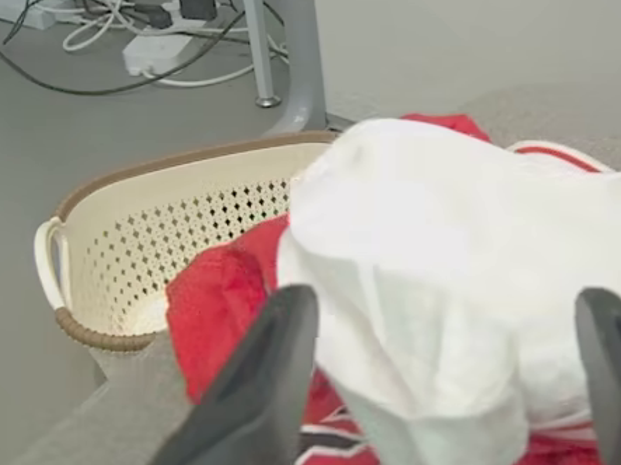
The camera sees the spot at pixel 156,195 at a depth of 71 centimeters.
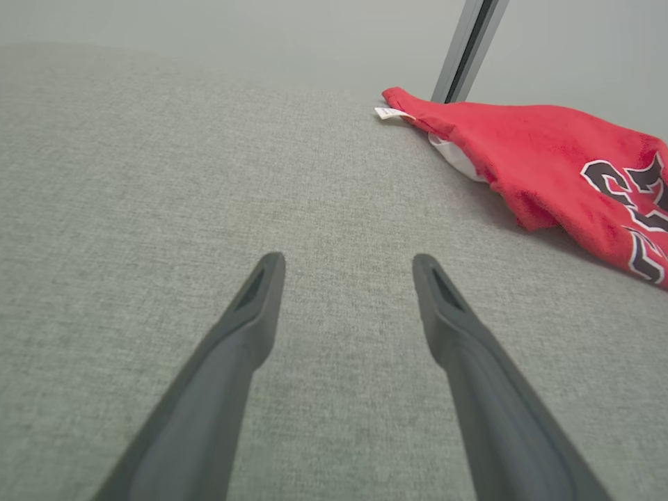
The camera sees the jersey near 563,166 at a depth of 25 centimeters.
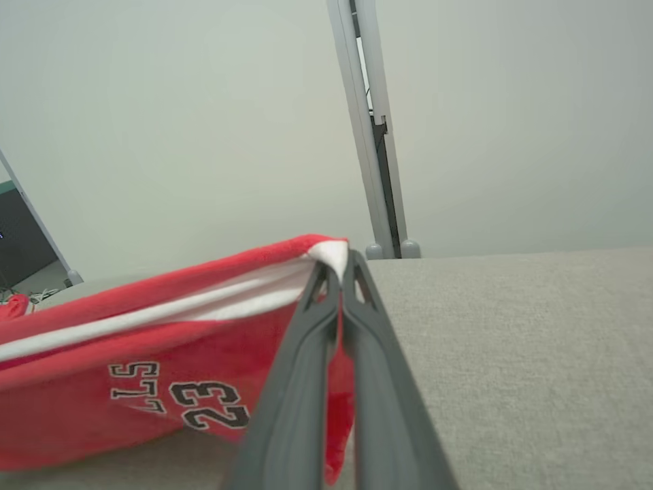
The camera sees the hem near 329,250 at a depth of 10 centimeters.
